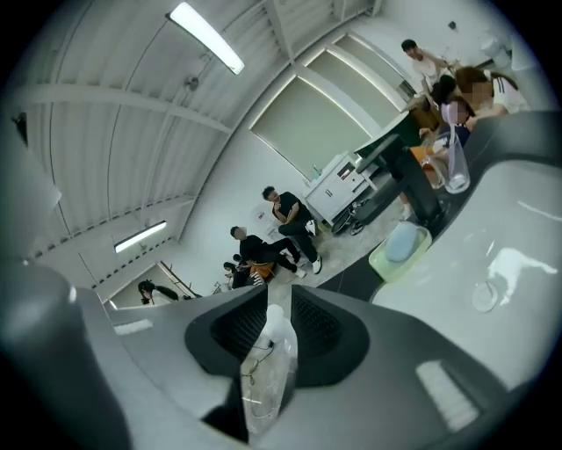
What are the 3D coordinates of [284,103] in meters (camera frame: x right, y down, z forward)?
(0.132, -2.320, 2.115)

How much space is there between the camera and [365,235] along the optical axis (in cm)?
139.4

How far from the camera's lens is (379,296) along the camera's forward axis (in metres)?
0.187

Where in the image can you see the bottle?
(270, 373)

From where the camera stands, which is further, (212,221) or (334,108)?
(212,221)

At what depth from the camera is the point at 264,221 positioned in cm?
275.2

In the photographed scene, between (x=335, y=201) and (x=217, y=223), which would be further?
(x=217, y=223)

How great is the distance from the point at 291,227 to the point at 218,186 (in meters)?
2.154

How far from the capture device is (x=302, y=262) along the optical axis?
2086 mm

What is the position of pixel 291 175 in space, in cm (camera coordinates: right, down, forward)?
(25.3, -91.1, 255.0)

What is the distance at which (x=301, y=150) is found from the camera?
237.7 cm

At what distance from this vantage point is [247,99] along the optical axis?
194.8 centimetres

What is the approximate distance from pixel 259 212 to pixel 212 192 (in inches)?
52.01

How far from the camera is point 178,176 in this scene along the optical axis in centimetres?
221.0

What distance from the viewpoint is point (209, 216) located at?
3.253m

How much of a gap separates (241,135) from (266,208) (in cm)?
163.7

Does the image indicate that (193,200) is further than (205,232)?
No

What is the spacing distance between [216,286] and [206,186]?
119.93 inches
